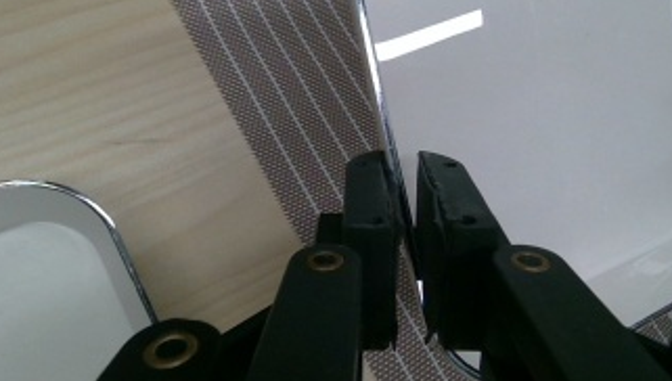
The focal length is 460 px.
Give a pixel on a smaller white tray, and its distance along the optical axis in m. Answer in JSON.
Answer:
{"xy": [5, 304], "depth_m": 0.155}

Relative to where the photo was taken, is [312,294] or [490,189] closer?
[312,294]

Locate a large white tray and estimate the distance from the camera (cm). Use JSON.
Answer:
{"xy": [549, 97], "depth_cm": 13.9}

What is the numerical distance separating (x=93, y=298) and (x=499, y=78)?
0.152 m

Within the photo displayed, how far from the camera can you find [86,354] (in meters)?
0.156

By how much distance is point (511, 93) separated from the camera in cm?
13.4

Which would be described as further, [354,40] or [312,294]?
[354,40]

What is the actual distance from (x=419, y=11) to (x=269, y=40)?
0.123 metres

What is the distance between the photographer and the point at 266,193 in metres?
0.196

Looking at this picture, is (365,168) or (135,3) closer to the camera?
(365,168)

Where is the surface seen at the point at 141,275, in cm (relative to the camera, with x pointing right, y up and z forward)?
(-7.1, -3.1, 17.3)

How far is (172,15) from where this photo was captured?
0.215m

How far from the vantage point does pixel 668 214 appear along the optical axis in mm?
153

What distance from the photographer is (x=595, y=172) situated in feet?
0.479

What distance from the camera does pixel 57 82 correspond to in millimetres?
190

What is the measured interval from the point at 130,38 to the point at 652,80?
212mm

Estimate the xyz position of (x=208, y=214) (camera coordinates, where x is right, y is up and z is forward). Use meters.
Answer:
(-0.051, -0.009, 0.187)

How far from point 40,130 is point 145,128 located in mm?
37

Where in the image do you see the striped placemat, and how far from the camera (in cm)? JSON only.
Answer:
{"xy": [256, 97], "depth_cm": 21.1}

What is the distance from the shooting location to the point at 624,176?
0.149 m
